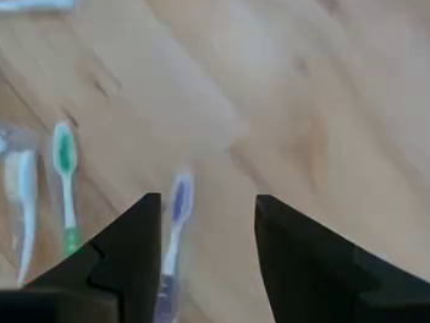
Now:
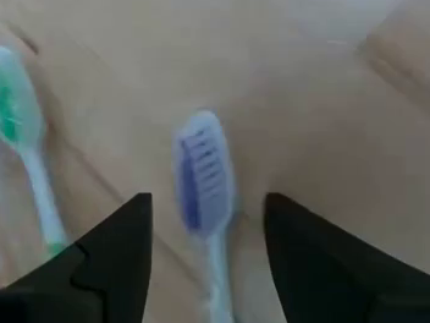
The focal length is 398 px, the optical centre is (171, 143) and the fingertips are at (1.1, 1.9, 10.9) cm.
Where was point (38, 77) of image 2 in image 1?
[76, 139]
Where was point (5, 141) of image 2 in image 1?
[58, 170]
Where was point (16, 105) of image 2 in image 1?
[69, 153]
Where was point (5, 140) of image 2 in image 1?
[58, 170]
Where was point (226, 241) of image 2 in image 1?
[182, 227]
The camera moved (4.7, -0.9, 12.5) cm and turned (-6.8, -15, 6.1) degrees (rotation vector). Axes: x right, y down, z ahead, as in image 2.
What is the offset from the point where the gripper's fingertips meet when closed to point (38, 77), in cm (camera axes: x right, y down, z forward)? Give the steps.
Match in image 1: (76, 139)
Lens distortion: small
Without the rotation = (76, 139) rotated by (6.8, 15, -6.1) degrees = (179, 97)
Shift in x = 179 - 38 = 141 px
Pixels from centre = 179 - 171 = 8 px
Depth = (focal length * move right - pixels from centre * move ahead) / shift = (398 * 4.7 - 8 * 12.5) / 141 = (1870.6 - 100) / 141 = 1770.6 / 141 = 12.6 cm
Right of the camera = (x - centre x) * depth / focal length = (38 - 171) * 12.6 / 398 = -4.2 cm
Down from the camera = (y - centre y) * depth / focal length = (77 - 143) * 12.6 / 398 = -2.1 cm
From the fingertips = (right, down, depth) - fingertips = (-4.2, -2.1, 12.6) - (1.1, 1.9, 10.9) = (-5.3, -4.0, 1.7) cm
Between the fingers? no
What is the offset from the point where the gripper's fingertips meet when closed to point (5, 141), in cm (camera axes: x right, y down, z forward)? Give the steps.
Match in image 1: (58, 170)
Lens distortion: small
Without the rotation = (58, 170) rotated by (6.8, 15, -6.1) degrees = (166, 128)
Shift in x = 166 - 5 = 161 px
Pixels from centre = 166 - 171 = -5 px
Depth = (focal length * move right - pixels from centre * move ahead) / shift = (398 * 4.7 - (-5) * 12.5) / 161 = (1870.6 - (-62.5)) / 161 = 1933.1 / 161 = 12.0 cm
Right of the camera = (x - centre x) * depth / focal length = (5 - 171) * 12.0 / 398 = -5.0 cm
Down from the camera = (y - centre y) * depth / focal length = (141 - 143) * 12.0 / 398 = -0.1 cm
From the fingertips = (right, down, depth) - fingertips = (-5.0, -0.1, 12.0) - (1.1, 1.9, 10.9) = (-6.1, -2.0, 1.1) cm
Between the fingers? no
